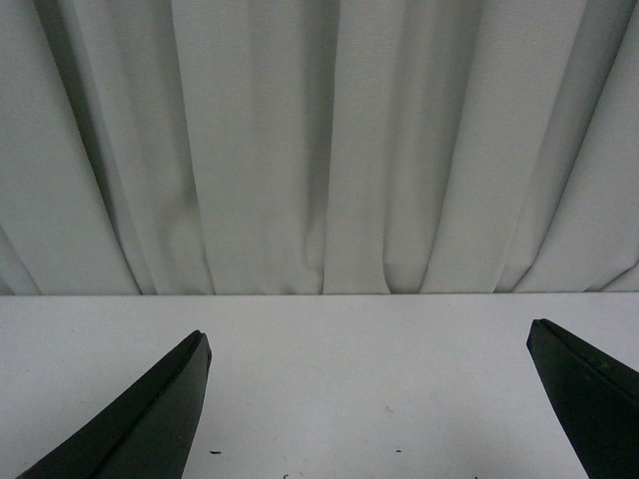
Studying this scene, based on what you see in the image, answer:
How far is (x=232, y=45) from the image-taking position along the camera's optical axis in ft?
1.061

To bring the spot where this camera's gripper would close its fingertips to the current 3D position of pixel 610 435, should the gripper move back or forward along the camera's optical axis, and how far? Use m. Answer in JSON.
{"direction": "back", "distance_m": 0.025}

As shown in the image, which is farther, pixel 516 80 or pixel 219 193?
pixel 219 193

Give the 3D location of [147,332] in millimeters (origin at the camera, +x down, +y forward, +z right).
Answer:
(103, 461, -201)

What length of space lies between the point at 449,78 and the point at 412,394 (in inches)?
11.72

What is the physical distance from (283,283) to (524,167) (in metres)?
0.299

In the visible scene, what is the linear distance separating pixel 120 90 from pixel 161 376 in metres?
0.352

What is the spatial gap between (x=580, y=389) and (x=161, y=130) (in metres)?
0.393

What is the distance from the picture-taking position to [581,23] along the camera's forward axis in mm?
320

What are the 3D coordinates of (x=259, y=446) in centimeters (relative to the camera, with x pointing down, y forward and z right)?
(17.6, 34.3, -5.3)

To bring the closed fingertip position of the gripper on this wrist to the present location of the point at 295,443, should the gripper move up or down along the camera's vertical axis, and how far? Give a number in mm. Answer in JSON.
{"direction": "down", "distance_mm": 151}

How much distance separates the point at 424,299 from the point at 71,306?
0.449 metres

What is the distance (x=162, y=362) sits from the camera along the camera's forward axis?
8.5 cm

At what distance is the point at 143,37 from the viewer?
0.336m

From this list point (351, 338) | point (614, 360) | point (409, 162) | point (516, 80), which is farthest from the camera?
point (351, 338)

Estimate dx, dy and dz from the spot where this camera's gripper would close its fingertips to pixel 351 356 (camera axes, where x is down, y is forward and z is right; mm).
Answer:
(99, 330, 27)

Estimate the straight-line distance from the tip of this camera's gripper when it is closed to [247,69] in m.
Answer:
0.299

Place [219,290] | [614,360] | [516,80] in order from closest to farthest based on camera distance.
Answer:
[614,360]
[516,80]
[219,290]

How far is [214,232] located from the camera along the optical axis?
0.445 meters

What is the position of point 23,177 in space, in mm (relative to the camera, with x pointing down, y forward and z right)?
(-69, 405, -305)

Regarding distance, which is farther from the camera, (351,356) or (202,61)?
(351,356)

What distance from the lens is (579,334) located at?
0.454 meters

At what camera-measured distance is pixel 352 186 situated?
0.390 meters

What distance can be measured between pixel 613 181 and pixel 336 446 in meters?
0.365

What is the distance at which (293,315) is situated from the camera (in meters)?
0.484

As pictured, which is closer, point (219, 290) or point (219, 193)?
point (219, 193)

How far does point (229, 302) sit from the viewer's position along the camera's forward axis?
50.5cm
